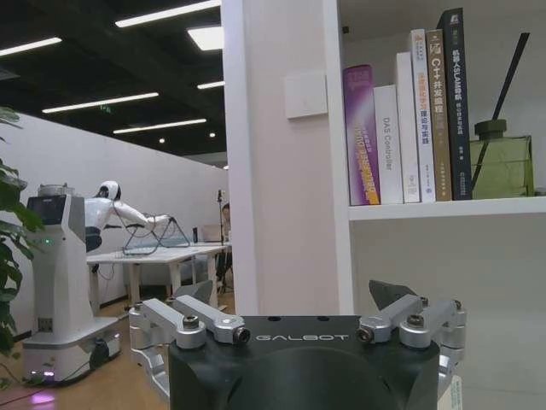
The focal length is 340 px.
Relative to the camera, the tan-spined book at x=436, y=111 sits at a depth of 0.46 metres.
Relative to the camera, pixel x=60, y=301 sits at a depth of 2.22 metres.
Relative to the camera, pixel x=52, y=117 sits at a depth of 6.69 metres.
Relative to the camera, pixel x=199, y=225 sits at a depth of 5.79 metres.
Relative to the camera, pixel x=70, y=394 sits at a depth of 2.09 metres.
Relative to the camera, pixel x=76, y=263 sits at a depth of 2.30 metres.
